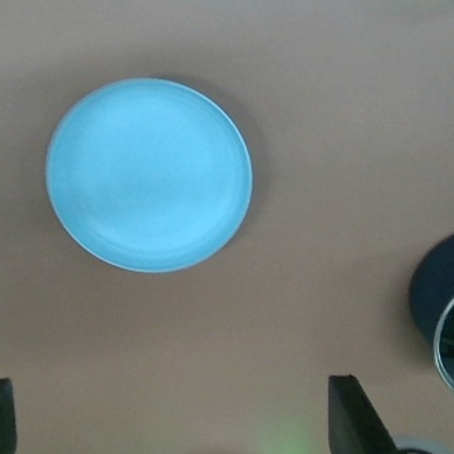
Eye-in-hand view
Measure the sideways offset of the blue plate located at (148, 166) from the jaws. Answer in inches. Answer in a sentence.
The horizontal offset in the image from the tool tip to the blue plate located at (148, 166) is 1.8 in left.
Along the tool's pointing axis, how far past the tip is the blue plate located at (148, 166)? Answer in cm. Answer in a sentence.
The blue plate located at (148, 166) lies ahead of the gripper tips, along the gripper axis, by 38.3 cm.
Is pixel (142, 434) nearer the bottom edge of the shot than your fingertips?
Yes.
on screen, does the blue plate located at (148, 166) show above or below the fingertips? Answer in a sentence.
In the 2D image, the blue plate located at (148, 166) is above the fingertips.
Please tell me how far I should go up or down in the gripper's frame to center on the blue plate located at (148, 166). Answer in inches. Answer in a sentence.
In the gripper's own frame, the vertical correction needed to align with the blue plate located at (148, 166) is 1.6 in up.
